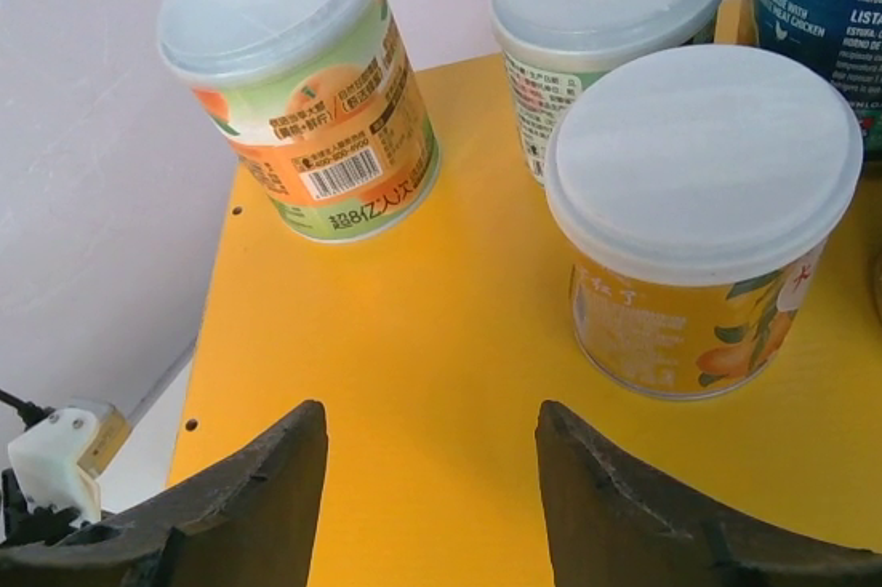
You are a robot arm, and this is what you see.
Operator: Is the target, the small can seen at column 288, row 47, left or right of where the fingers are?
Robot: left
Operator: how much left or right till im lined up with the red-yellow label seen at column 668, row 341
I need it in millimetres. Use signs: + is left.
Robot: -59
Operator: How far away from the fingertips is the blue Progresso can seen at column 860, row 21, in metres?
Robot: 0.153
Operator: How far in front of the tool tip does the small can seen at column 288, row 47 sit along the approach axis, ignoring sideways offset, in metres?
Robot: 0.100
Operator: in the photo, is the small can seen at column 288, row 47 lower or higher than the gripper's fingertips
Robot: Higher.
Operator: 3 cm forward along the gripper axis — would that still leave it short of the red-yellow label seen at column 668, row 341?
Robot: No.
